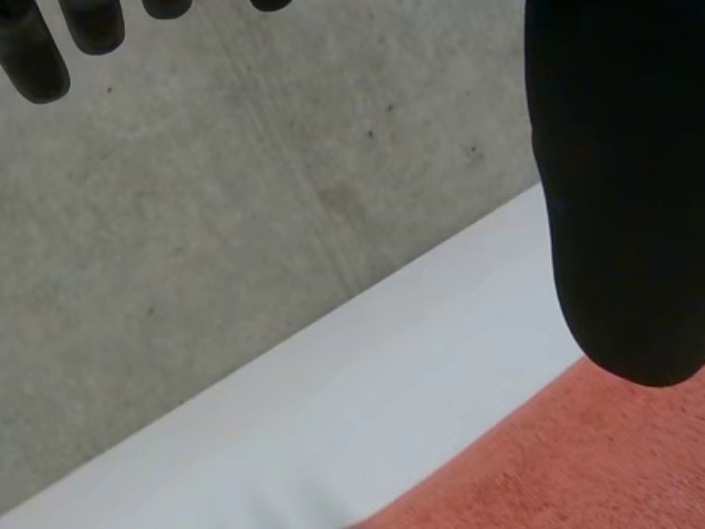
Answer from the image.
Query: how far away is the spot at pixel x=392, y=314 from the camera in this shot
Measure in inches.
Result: The depth is 24.4 inches.
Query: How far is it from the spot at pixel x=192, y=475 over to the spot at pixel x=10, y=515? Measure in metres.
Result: Just about 0.221 metres.
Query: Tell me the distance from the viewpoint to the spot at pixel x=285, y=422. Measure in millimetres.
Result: That's 520 millimetres.
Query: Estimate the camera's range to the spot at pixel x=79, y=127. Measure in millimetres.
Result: Estimated at 598 millimetres.
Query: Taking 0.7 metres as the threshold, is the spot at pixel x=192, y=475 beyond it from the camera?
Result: Nope.
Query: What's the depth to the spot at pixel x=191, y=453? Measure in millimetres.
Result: It's 540 millimetres away.
